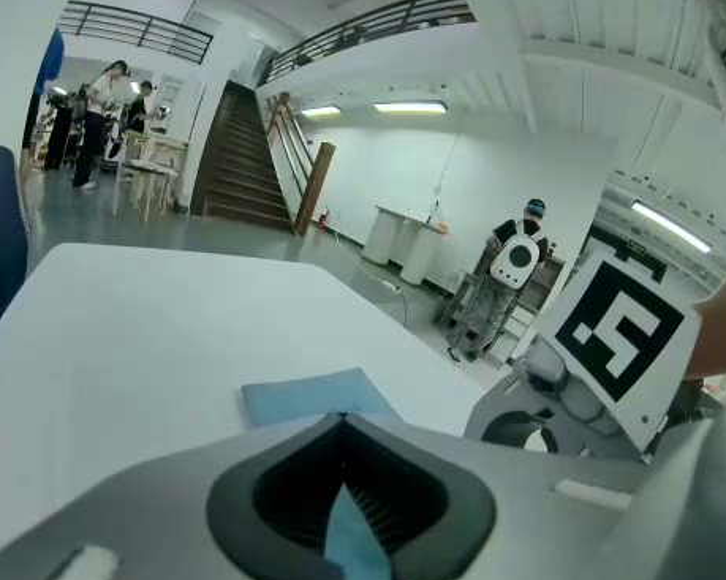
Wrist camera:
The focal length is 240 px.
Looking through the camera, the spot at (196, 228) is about 1.75 meters away.
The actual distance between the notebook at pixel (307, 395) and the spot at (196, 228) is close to 2.14 meters.
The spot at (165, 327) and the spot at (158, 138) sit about 2.77 meters from each other.
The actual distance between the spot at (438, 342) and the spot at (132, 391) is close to 2.41 meters.
